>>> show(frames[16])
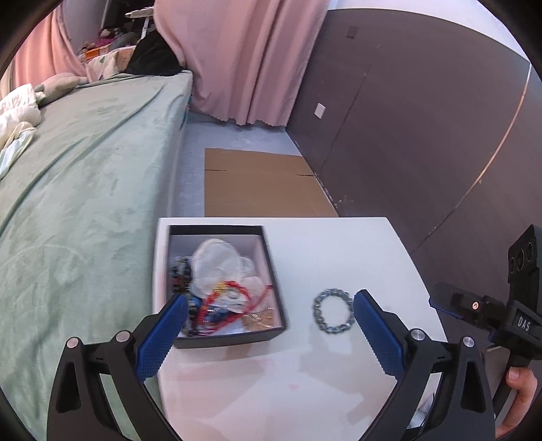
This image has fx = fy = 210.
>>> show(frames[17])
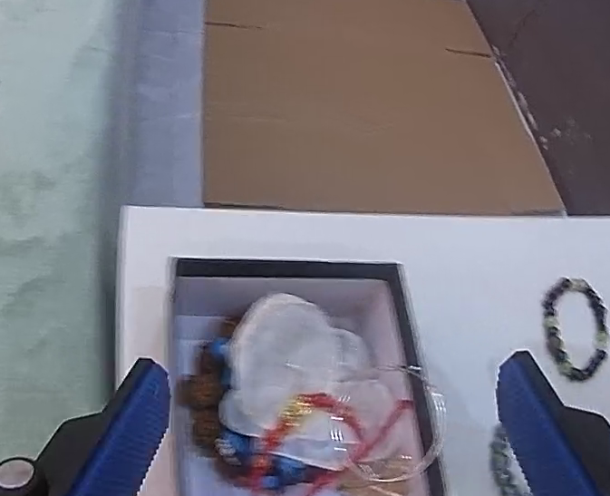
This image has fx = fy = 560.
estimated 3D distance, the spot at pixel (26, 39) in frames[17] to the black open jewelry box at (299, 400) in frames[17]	32.4 cm
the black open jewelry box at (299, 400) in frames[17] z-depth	23.9 cm
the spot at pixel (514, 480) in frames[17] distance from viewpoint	27.3 cm
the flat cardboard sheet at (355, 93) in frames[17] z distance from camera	106.1 cm
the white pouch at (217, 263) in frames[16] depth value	20.7 cm
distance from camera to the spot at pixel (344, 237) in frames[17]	33.1 cm
